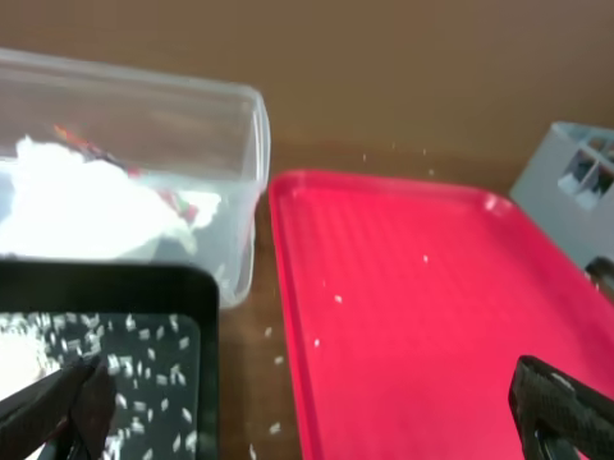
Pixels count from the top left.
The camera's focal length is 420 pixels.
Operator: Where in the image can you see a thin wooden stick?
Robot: no thin wooden stick visible
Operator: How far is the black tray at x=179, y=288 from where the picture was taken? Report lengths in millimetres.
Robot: ~273 millimetres
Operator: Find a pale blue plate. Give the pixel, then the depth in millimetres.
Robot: no pale blue plate visible
